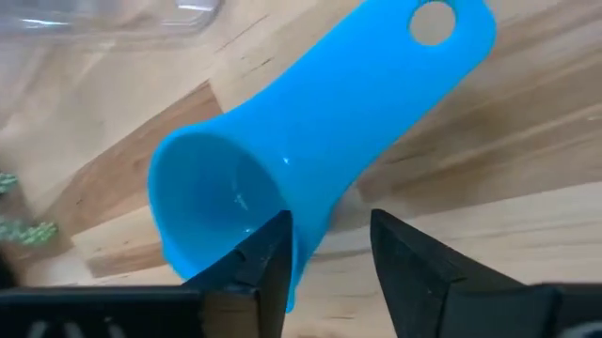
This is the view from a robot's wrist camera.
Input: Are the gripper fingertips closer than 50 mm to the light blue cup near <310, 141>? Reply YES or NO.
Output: YES.
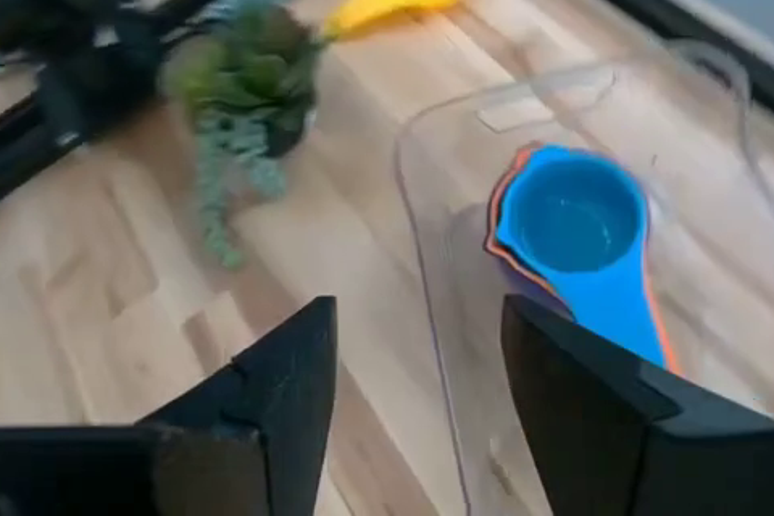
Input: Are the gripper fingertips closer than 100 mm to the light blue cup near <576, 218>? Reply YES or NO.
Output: NO.
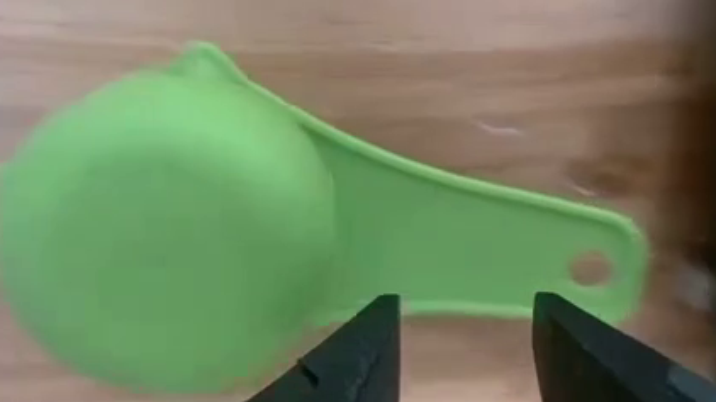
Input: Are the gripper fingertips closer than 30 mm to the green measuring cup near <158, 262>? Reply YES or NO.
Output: NO.
